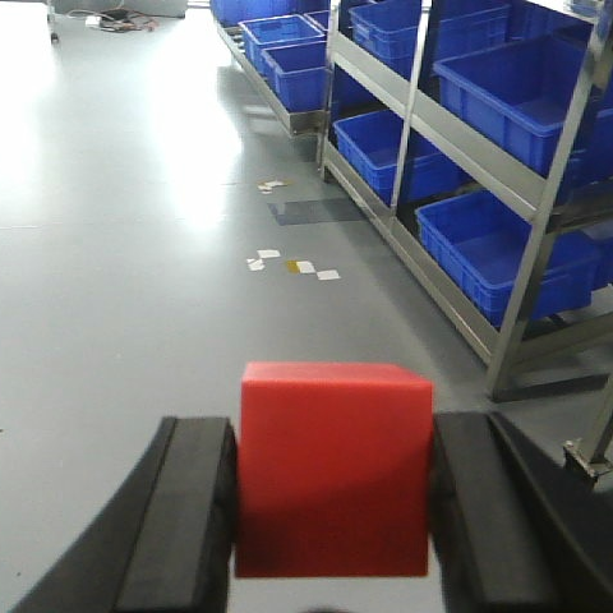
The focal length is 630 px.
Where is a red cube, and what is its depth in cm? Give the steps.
Position in the image: (335, 434)
Opposite edges: (238, 468), (428, 471)
Size in the image = √((428 - 238)² + (471 - 468)²) = 190 px
True size ≈ 3.2 cm
Depth = focal length · true size / size in the image = 630 · 3.2 / 190 = 10.6 cm
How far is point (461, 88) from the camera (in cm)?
149.0
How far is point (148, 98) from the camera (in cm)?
310.3
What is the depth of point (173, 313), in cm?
172.9
